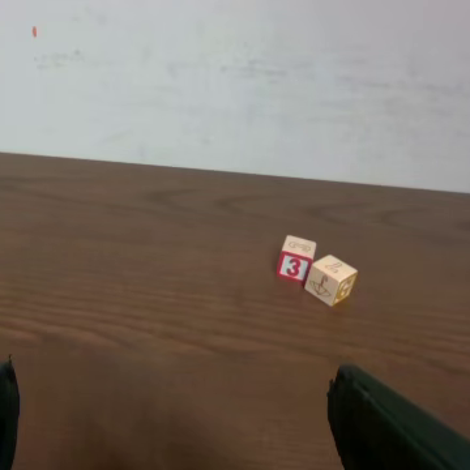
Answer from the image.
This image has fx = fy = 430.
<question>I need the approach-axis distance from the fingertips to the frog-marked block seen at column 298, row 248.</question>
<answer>Looking down the gripper's axis, the fingertips are behind the frog-marked block seen at column 298, row 248 by 11.0 in.</answer>
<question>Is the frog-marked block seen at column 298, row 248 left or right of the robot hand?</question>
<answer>The side of the gripper that the frog-marked block seen at column 298, row 248 is on is the right.</answer>
